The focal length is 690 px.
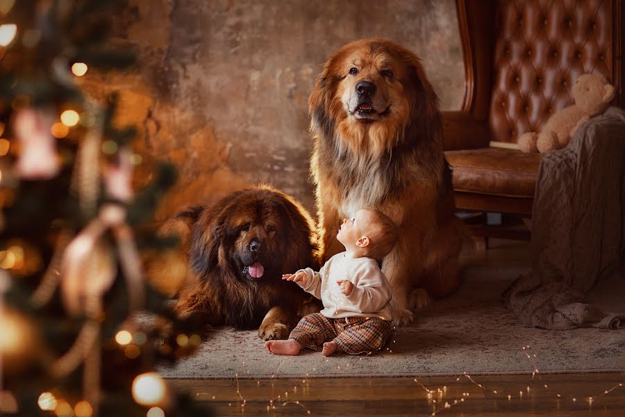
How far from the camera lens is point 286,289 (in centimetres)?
275

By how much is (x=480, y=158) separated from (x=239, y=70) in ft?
7.20

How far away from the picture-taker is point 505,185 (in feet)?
11.1

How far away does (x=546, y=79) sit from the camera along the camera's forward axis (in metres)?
4.03

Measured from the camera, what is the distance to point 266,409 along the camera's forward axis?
1.92 m

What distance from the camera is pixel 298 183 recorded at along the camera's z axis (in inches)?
202

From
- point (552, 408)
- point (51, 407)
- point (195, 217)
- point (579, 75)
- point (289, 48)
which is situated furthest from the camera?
point (289, 48)

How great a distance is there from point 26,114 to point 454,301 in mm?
2463

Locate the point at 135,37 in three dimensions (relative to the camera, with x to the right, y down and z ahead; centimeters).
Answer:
(-128, -124, 496)

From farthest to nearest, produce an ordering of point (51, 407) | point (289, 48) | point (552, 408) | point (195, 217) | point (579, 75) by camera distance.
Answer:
1. point (289, 48)
2. point (579, 75)
3. point (195, 217)
4. point (552, 408)
5. point (51, 407)

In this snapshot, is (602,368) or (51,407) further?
(602,368)

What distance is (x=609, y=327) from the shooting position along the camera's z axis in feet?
8.66

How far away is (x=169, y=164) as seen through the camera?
3.35 ft

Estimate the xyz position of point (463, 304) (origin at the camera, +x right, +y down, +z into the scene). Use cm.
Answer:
(69, 43, 312)

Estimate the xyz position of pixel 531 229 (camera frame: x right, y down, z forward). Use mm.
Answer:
(1030, 100, 3225)

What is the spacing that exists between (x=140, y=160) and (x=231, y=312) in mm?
1682

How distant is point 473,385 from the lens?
209 cm

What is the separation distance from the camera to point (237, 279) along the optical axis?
2.69m

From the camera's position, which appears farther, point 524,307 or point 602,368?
point 524,307

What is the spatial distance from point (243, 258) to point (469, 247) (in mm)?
1255

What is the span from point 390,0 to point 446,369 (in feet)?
10.9

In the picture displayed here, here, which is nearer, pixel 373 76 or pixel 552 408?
pixel 552 408

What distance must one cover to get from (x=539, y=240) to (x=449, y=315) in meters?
0.61
